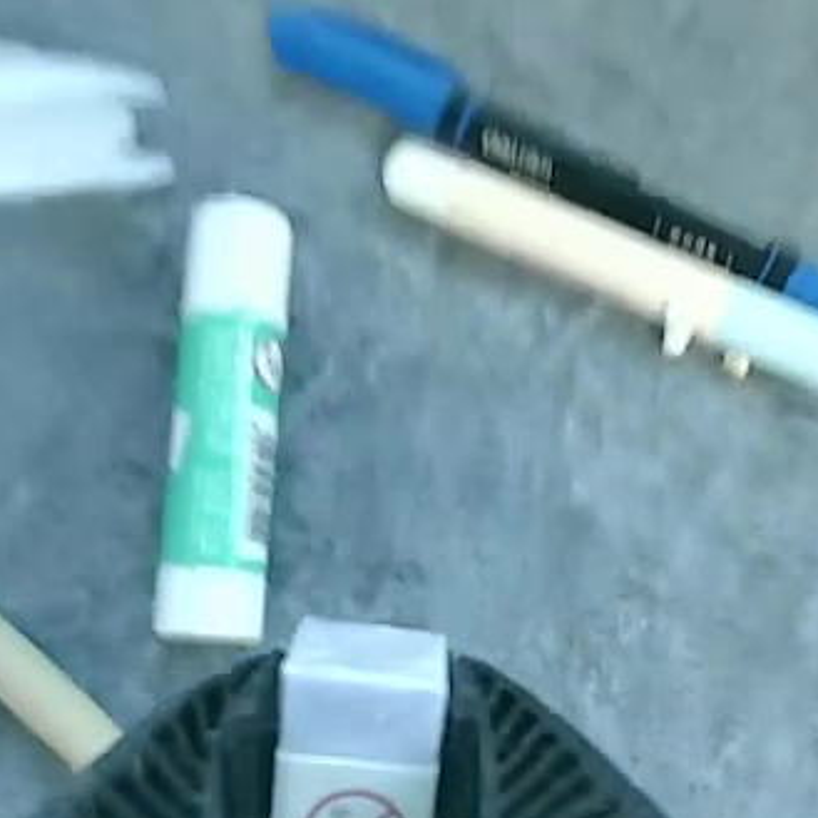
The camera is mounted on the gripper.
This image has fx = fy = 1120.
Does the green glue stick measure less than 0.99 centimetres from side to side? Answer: No
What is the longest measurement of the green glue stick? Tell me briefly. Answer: 8.3 centimetres end to end.
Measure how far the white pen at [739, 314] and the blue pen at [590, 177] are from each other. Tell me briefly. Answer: Around 3.9 centimetres, point to point.
